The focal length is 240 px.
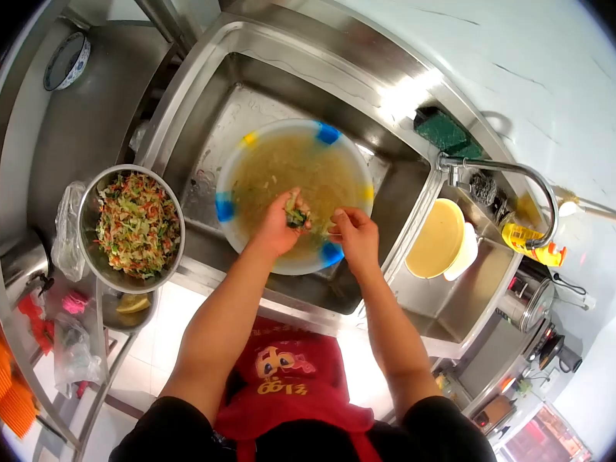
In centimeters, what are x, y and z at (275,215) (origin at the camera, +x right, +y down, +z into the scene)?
(-5.5, -2.7, 39.5)

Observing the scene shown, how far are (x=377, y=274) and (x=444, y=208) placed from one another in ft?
1.285

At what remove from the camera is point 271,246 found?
39.0 cm

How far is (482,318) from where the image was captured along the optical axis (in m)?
0.665

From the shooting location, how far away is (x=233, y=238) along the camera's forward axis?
0.527m

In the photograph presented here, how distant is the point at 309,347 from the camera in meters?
0.532

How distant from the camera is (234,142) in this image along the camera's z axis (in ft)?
1.865

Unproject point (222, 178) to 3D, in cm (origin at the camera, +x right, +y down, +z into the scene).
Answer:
(-18.7, -11.8, 48.9)

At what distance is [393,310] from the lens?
14.08 inches

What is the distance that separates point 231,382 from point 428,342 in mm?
591

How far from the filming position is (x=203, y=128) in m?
0.509

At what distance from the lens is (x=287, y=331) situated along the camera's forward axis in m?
0.593

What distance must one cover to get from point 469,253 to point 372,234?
60.0 cm

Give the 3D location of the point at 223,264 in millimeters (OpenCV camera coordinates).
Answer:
(-195, 75, 516)

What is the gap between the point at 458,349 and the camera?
0.656 metres

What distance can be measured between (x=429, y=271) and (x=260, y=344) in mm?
606
